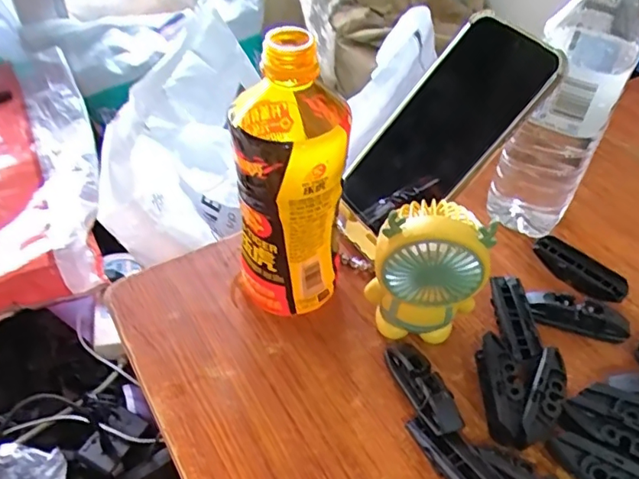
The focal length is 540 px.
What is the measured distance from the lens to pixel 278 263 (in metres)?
0.360

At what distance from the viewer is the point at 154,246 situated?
51.3 cm

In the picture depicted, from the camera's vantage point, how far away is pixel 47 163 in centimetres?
79.4

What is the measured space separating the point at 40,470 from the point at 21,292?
21.4cm

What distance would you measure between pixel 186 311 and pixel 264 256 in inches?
3.12

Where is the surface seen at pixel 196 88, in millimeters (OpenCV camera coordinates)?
(-183, -225, 810)

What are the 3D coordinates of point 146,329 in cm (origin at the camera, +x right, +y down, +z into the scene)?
(-12.2, 6.4, 38.3)

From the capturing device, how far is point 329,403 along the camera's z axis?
347mm

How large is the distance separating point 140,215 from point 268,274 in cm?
17.7

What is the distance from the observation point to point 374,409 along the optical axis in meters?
0.345

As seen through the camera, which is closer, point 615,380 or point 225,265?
point 615,380

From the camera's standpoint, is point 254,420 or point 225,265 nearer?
point 254,420

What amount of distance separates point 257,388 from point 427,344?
121 millimetres

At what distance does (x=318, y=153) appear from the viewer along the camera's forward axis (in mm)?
294

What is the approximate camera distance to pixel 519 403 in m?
0.333

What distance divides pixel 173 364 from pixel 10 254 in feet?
1.493

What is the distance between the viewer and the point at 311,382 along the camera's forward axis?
1.168 ft

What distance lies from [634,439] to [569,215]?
0.725ft

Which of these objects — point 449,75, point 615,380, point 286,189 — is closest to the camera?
point 286,189

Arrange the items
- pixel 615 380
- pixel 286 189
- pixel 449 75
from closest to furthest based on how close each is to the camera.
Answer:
pixel 286 189
pixel 615 380
pixel 449 75

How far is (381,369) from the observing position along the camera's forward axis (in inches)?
14.33

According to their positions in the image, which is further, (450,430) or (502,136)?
(502,136)

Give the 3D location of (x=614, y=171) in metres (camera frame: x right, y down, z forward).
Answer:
(0.285, -0.066, 0.530)
